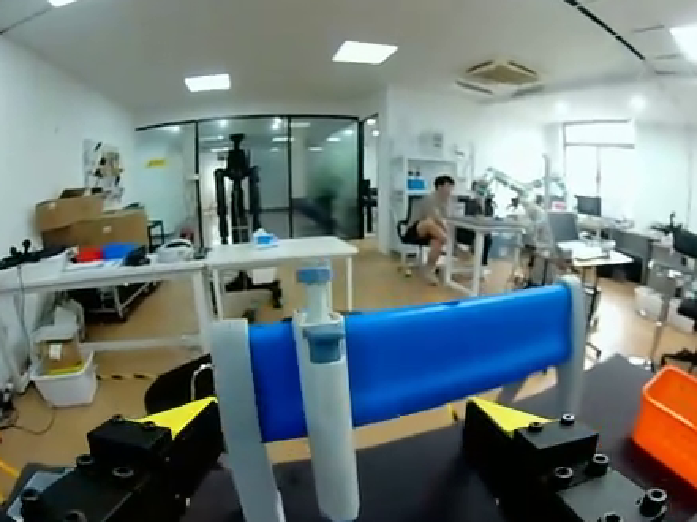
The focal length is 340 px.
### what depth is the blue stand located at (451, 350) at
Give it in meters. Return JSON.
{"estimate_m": 0.21}

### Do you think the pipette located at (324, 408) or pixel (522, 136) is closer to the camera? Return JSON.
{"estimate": "pipette located at (324, 408)"}

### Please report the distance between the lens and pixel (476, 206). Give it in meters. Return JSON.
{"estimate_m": 3.27}

